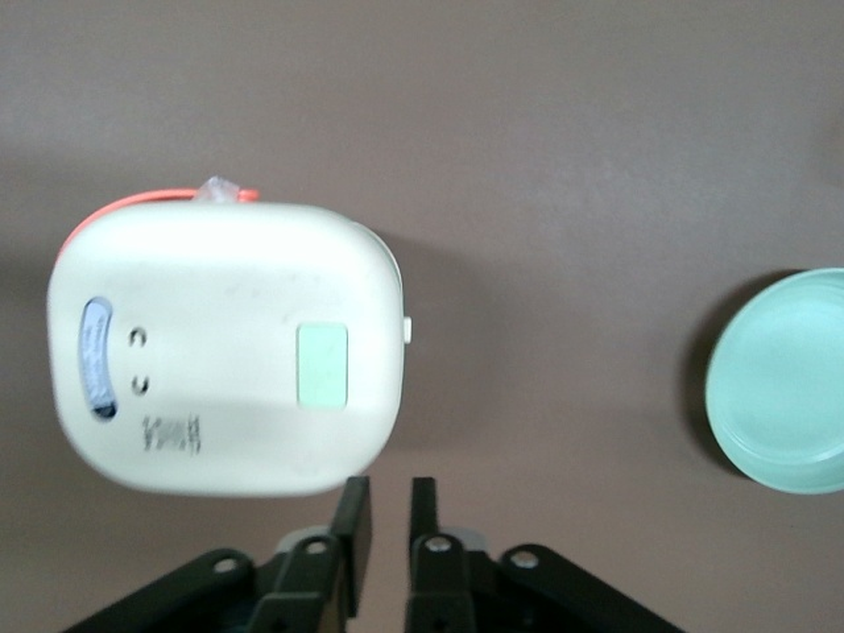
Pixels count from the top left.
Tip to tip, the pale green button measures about 4 cm.
